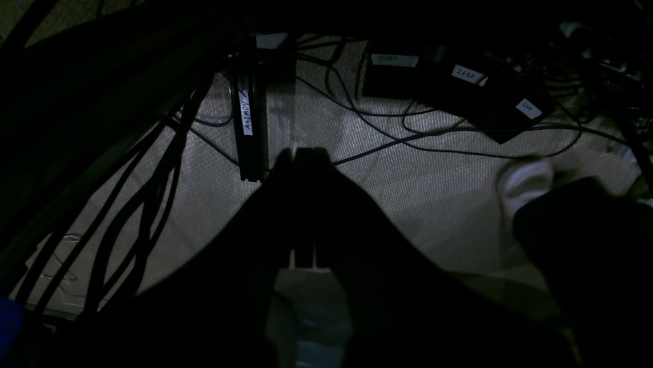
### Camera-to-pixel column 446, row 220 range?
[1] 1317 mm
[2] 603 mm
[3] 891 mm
3

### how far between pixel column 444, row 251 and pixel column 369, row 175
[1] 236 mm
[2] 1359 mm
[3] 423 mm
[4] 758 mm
3

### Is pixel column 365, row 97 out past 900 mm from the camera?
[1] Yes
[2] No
2

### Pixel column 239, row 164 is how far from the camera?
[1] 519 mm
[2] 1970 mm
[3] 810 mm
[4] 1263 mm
3

